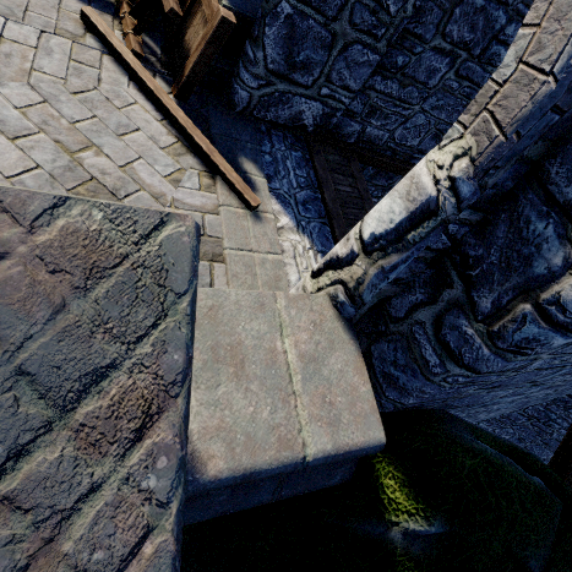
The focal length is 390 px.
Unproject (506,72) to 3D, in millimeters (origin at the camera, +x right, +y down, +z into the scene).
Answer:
(995, -960, 1609)

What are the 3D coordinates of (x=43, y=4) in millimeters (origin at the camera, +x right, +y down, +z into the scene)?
(-2651, -3106, 4245)

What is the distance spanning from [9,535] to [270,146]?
468cm

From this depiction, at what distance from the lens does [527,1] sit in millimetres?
4203

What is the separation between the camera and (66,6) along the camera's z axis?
4388 millimetres

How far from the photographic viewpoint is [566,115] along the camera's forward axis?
1.55 metres

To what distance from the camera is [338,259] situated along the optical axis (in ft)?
8.47

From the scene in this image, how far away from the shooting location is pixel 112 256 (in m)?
1.08

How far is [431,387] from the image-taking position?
2428mm

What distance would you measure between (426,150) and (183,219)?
20.1 ft

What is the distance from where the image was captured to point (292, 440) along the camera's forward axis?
2.08 meters

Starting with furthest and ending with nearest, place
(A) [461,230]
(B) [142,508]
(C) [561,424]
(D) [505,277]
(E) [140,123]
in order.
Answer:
(C) [561,424] > (E) [140,123] > (A) [461,230] > (D) [505,277] > (B) [142,508]

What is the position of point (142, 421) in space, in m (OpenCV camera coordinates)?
(-0.37, 0.35, 1.09)

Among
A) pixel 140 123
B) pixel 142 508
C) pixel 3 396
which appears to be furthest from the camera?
pixel 140 123

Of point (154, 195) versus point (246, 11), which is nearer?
point (154, 195)

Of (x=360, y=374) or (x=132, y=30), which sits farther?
(x=132, y=30)

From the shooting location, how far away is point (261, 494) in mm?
2267

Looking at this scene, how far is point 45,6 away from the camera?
4241mm

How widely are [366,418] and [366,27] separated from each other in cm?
409

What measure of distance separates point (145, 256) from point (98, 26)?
456cm

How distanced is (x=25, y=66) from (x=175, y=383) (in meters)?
4.14

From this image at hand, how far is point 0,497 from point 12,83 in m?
3.94

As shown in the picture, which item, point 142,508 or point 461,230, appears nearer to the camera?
point 142,508
